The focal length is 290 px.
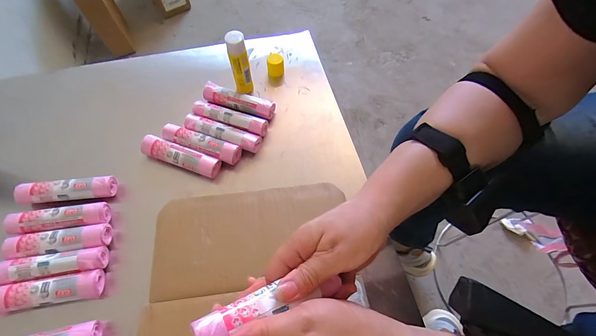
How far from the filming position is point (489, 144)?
0.961 ft

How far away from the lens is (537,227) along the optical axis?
1.845 ft

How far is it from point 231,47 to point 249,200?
8.89 inches

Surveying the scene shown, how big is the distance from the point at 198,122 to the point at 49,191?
0.711 feet

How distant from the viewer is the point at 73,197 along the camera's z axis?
40.0 centimetres

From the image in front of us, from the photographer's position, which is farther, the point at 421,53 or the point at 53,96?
the point at 421,53

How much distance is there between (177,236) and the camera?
379 millimetres

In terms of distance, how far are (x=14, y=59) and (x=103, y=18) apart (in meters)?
0.36

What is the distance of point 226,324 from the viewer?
199mm

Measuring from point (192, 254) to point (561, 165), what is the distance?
466mm

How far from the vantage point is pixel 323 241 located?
0.23m

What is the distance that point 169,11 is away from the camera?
54.43 inches

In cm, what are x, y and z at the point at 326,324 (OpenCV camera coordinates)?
(2.0, 10.7, 20.0)

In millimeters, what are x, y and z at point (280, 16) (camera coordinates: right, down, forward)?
(-88, -762, 1457)

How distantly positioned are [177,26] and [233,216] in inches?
48.34

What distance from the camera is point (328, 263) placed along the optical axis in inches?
8.86

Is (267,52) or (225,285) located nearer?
(225,285)

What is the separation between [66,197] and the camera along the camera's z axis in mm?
398

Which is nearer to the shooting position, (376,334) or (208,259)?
(376,334)

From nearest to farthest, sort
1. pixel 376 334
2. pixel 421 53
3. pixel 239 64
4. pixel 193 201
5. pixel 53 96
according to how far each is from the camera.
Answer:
pixel 376 334
pixel 193 201
pixel 239 64
pixel 53 96
pixel 421 53

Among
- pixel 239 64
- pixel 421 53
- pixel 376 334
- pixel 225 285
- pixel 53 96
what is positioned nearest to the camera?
pixel 376 334

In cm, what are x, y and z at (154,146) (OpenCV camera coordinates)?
(-21.3, -3.2, 43.1)

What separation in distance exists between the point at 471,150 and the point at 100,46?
1.47 meters
